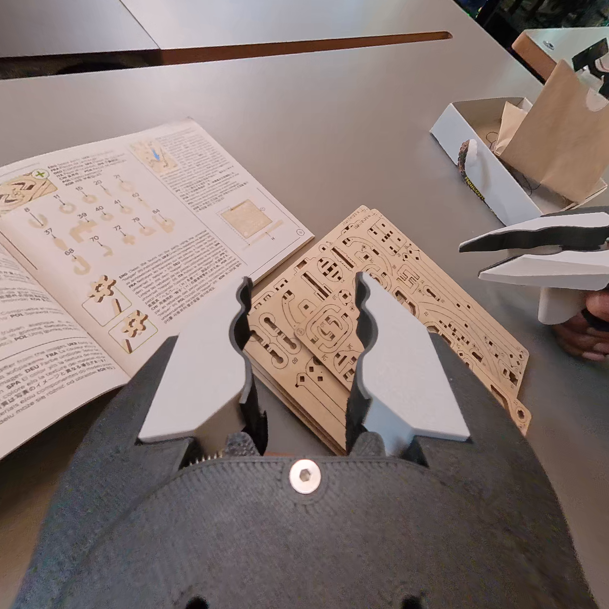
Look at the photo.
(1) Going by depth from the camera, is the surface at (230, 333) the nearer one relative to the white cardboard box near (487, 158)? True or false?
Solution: true
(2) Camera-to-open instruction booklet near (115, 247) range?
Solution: 5.9 inches
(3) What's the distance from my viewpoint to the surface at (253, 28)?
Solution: 11.2 inches
